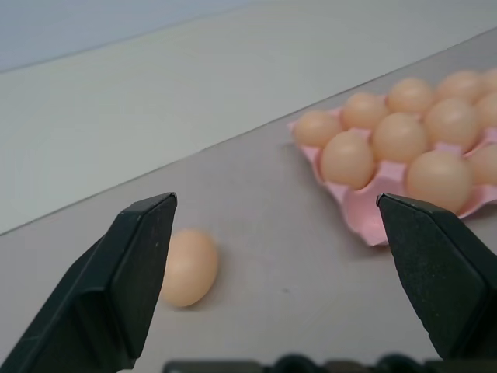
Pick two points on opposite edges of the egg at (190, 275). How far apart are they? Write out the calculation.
Physical span ≈ 4.6 cm
Edges: (185, 307), (198, 230)
Span in pixels = sqrt((198 - 185)^2 + (307 - 230)^2) = 78 px
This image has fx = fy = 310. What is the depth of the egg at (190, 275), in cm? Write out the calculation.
Distance from the camera = focal length * physical span / span in pixels = 310 * 4.6 / 78 = 18.3 cm
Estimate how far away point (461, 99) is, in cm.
25.9
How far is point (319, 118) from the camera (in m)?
0.25
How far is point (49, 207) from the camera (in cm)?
25.4
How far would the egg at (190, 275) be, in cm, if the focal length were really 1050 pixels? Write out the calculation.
Distance from the camera = focal length * physical span / span in pixels = 1050 * 4.6 / 78 = 61.9 cm
